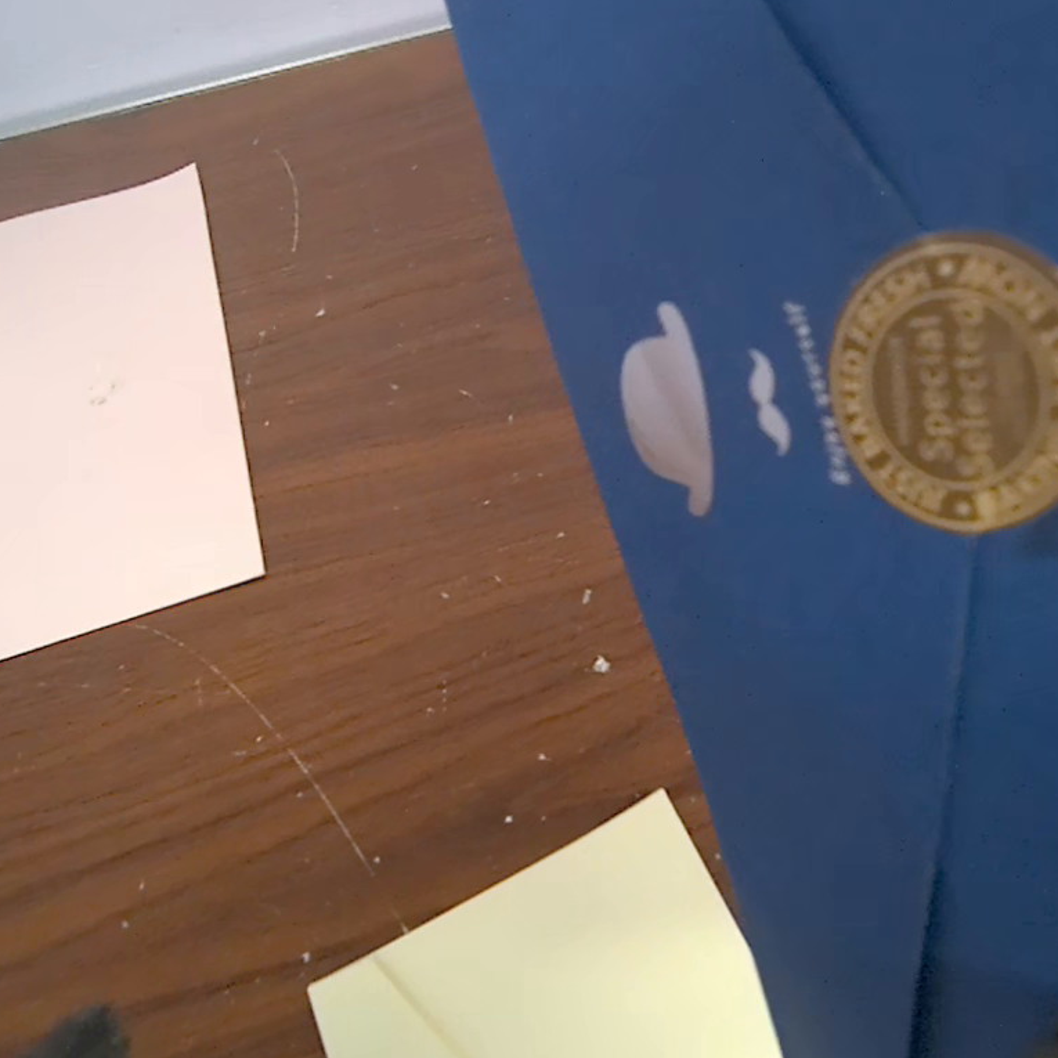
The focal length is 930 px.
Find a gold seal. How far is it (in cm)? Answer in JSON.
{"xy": [970, 379], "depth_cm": 7.3}
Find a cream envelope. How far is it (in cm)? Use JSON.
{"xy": [2, 403], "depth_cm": 36.8}
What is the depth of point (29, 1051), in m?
0.24
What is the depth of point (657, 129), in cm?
8.7
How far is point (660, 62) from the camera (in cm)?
8.4
